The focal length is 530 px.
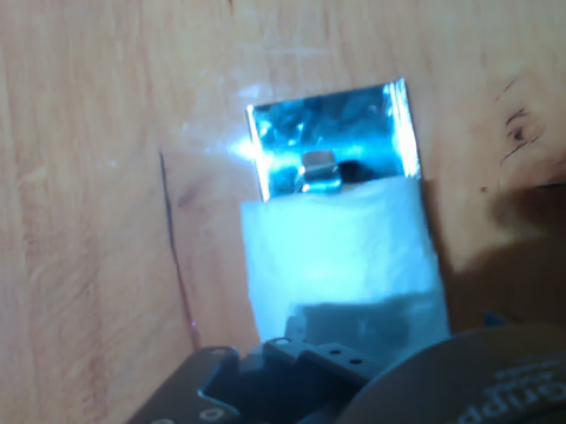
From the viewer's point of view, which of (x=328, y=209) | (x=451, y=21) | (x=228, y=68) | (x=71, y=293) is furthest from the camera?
(x=71, y=293)

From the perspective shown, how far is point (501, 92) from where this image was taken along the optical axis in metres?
0.326

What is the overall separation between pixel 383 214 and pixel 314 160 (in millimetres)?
51

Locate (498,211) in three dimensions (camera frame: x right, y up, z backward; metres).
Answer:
(0.136, 0.000, -0.330)

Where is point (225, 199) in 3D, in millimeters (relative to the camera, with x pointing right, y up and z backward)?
(-38, 8, -357)

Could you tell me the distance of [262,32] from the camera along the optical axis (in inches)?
13.66

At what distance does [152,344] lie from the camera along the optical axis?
1.218 ft

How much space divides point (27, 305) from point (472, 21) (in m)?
0.352

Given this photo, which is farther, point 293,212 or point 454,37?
point 454,37

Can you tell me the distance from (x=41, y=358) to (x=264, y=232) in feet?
0.767

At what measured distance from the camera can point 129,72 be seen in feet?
1.187

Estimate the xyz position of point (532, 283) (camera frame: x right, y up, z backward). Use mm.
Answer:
(157, -45, -329)

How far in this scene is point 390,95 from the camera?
1.098 ft

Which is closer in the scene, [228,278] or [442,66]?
[442,66]

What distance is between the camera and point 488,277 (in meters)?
0.333

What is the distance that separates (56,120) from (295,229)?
22.2cm

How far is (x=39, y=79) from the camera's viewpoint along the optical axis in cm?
37.2

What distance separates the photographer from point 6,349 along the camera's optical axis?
388mm

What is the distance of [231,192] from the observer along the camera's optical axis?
0.357 metres

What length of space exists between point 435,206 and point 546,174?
70mm

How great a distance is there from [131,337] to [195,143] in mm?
141

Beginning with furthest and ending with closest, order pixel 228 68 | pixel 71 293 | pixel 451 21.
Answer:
pixel 71 293, pixel 228 68, pixel 451 21

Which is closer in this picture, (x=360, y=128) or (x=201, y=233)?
(x=360, y=128)
